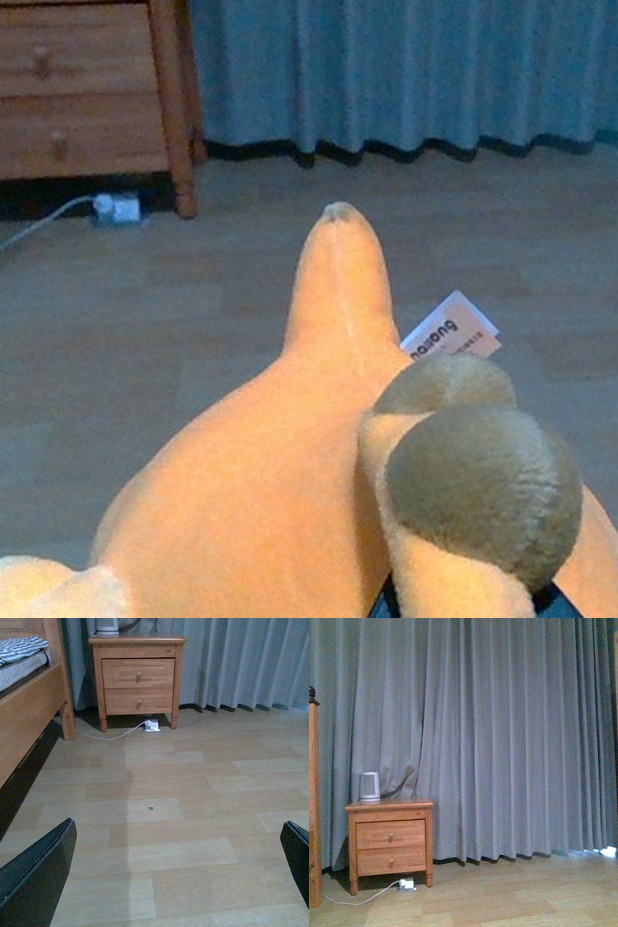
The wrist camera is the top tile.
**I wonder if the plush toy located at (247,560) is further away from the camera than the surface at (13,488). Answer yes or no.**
no

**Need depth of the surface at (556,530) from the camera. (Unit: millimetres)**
72

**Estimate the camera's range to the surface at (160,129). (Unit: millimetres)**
1539

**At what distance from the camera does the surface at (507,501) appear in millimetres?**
72

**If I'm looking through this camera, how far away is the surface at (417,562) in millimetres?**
75

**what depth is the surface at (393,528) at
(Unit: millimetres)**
79

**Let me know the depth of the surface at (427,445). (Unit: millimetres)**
78

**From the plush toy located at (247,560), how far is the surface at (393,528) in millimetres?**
56

